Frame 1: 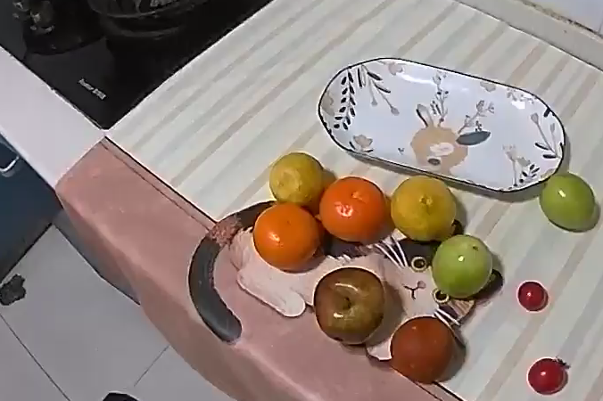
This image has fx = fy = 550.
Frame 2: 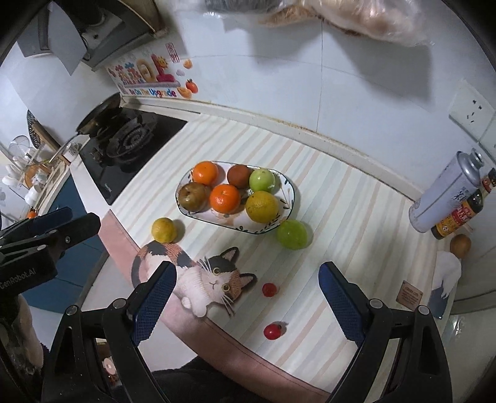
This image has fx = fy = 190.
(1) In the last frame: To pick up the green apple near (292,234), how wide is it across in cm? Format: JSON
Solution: {"value_cm": 5.7}
